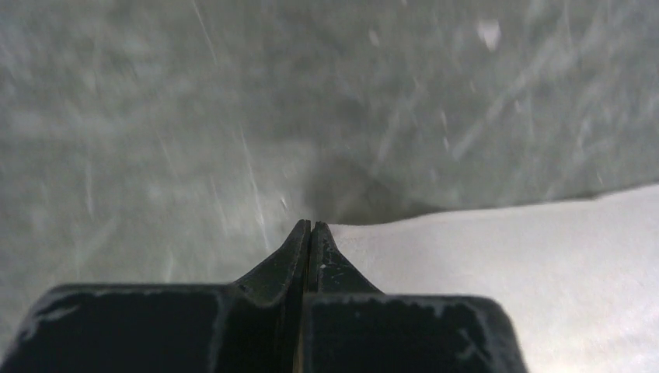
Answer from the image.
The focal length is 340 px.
Let me know the depth of the surface at (304, 170). Report lengths in metres. Tell me briefly.
=> I'd say 0.197m.
Which of the surface at (233, 148) and the surface at (603, 251) is the camera farther from? Tell me briefly.
=> the surface at (603, 251)
How do the surface at (287, 71) and the surface at (488, 278) compare, which is closer to the camera? Tell me briefly.
=> Going with the surface at (287, 71).
depth from camera for the surface at (583, 291)
Report lengths in metres. Tell me briefly.
=> 0.262m from the camera.
What distance separates the surface at (187, 54) from the camera (metres)? Tell me briefly.
=> Estimated at 0.165m.
